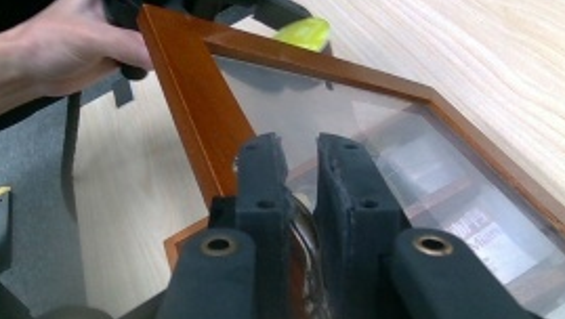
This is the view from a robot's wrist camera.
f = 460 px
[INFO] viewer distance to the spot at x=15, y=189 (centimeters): 163
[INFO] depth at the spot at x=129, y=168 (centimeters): 43
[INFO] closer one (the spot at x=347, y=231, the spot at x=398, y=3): spot at x=347, y=231
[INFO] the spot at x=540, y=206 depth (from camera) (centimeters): 26
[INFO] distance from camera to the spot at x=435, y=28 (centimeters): 42
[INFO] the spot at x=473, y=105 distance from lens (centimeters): 35
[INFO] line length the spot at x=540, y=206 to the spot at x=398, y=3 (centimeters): 27
